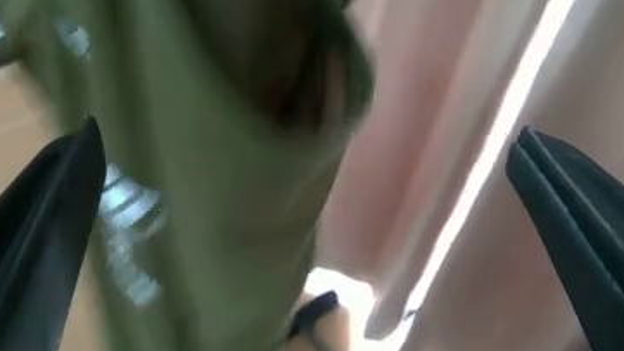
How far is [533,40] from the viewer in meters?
0.559

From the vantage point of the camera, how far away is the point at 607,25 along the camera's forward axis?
1.630 feet

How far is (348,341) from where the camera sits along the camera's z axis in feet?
3.702

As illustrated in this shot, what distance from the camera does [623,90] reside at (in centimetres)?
53.3

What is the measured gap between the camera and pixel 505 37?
586mm

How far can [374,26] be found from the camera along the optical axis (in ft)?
2.258

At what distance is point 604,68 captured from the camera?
0.525 m

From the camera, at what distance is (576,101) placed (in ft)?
1.839

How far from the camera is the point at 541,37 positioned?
1.805 ft
